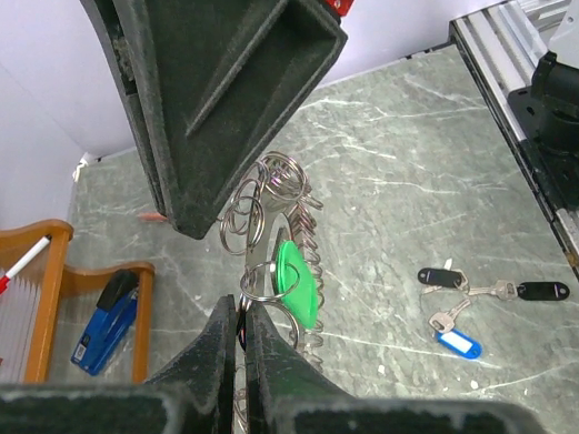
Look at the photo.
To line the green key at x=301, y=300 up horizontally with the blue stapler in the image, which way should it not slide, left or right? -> right
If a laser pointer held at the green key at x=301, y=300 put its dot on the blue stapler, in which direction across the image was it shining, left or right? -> left
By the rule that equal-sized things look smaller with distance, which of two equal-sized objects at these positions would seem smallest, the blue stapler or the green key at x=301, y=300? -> the blue stapler
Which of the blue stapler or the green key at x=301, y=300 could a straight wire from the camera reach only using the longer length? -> the blue stapler
